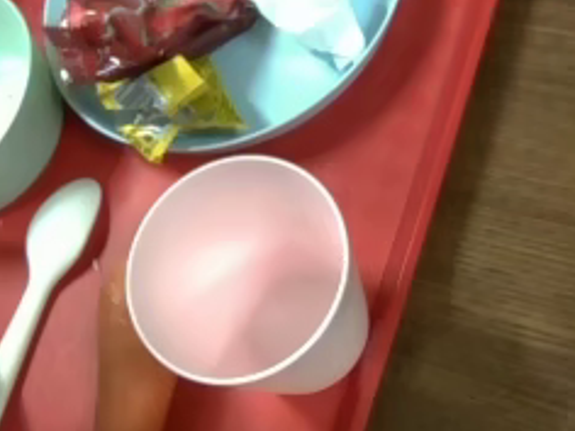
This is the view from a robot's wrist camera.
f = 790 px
Question: Compute the norm of the vector from the spot at pixel (573, 69) to the spot at pixel (488, 366). [centimetres]
Answer: About 13.3 cm.

Question: how far between the spot at pixel (249, 424) and the spot at pixel (369, 339)
[centimetres]
Answer: About 6.1 cm.

Question: how far is the spot at pixel (125, 125) from the spot at pixel (257, 376) in real life
[centimetres]
Answer: About 16.0 cm.

Question: Of the spot at pixel (369, 339) and the spot at pixel (257, 376), is the latter farther from the camera? Reply YES or NO.
Answer: NO.

Question: The spot at pixel (125, 125) is less than 50 cm from camera, true? Reply YES or NO.
Answer: YES.

Question: How far is the spot at pixel (488, 366) from where the picture was taken? [centimetres]
Answer: About 30.1 cm.

Question: So how far away from us is the spot at pixel (249, 424) in this picture? [centimetres]
Answer: About 31.9 cm.

